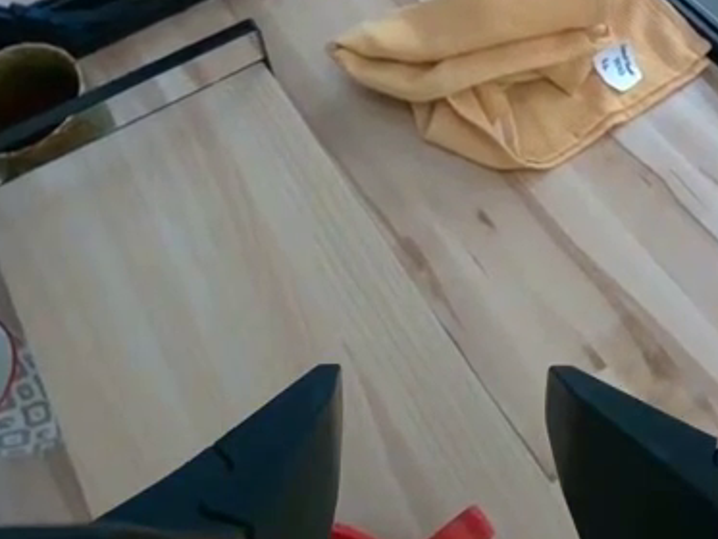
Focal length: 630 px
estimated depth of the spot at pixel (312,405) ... 8.7cm
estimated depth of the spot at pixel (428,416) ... 31.3cm
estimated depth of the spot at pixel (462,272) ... 50.4cm
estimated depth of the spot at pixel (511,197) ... 52.9cm
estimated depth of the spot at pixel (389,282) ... 34.7cm
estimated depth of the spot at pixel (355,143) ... 56.8cm
